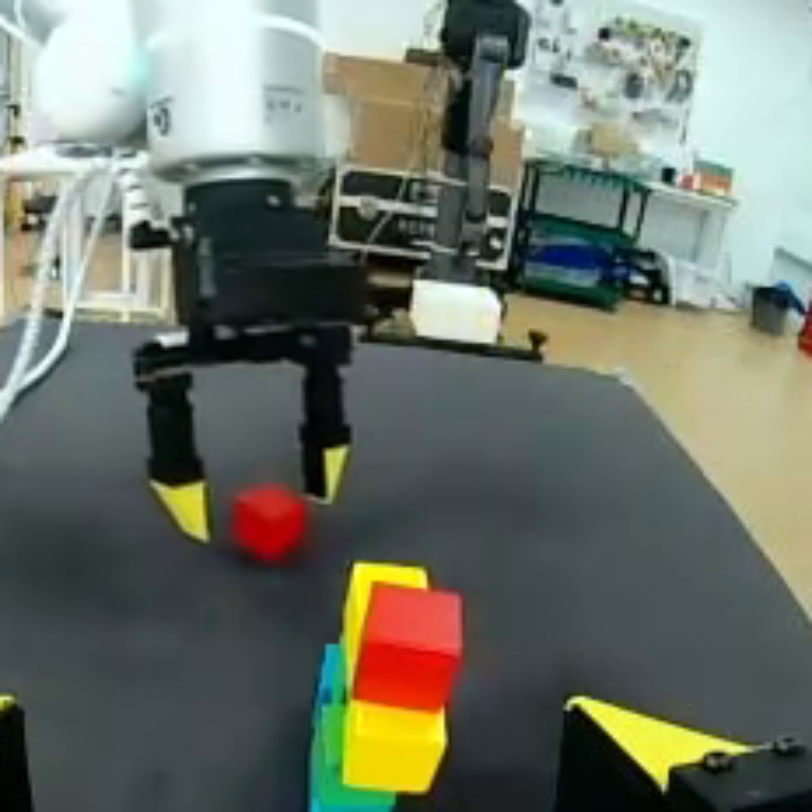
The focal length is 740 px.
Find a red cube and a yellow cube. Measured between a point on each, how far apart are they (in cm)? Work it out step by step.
Red cube: at (411, 635), depth ≈ 22.2 cm
Yellow cube: at (393, 747), depth ≈ 22.6 cm
Gap across the image ≈ 4.0 cm
Depth gap = 22.6 - 22.2 = 0.4 cm
Straight-line distance = sqrt(gap across the image^2 + depth gap^2) = sqrt(4.0^2 + 0.4^2) = 4.0 cm
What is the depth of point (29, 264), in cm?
352.8
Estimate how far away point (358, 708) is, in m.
0.230
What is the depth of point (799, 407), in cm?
292.8
